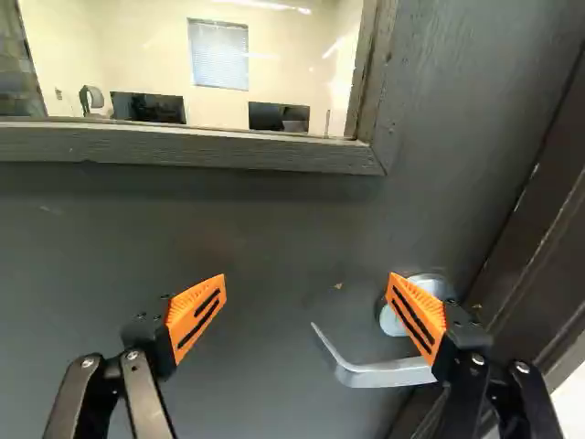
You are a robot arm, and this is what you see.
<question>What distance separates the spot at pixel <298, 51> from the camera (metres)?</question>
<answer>The spot at pixel <298, 51> sits about 0.142 m away.</answer>
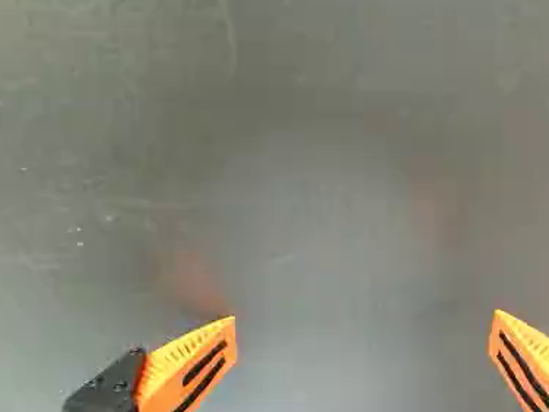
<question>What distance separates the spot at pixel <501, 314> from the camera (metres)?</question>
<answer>The spot at pixel <501, 314> sits about 0.149 m away.</answer>
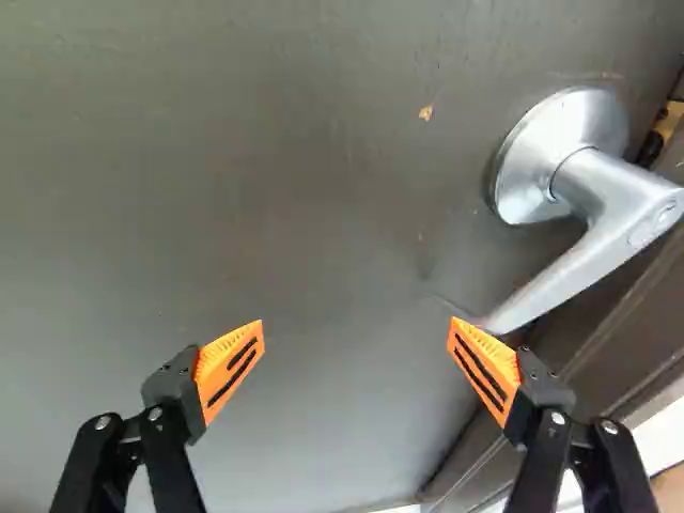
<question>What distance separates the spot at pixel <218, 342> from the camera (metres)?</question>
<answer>The spot at pixel <218, 342> sits about 0.145 m away.</answer>
